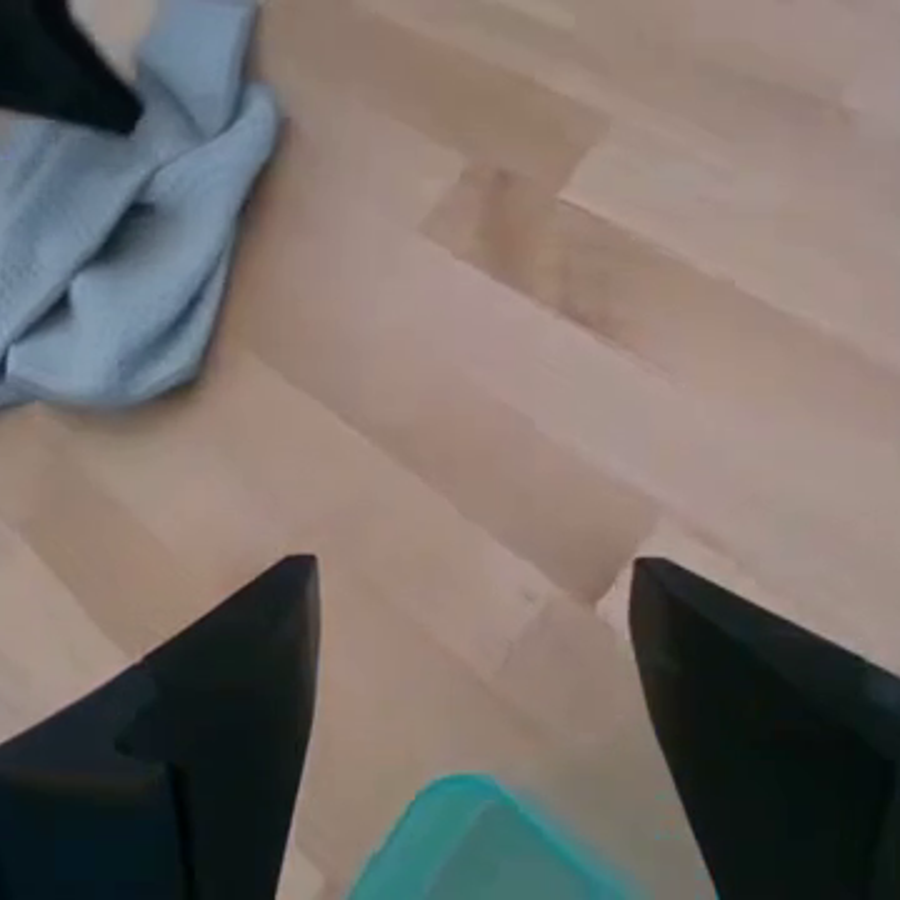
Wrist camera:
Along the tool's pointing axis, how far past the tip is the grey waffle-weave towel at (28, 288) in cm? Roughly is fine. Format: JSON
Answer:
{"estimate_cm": 35}
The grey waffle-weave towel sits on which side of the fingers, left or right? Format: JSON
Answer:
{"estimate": "left"}
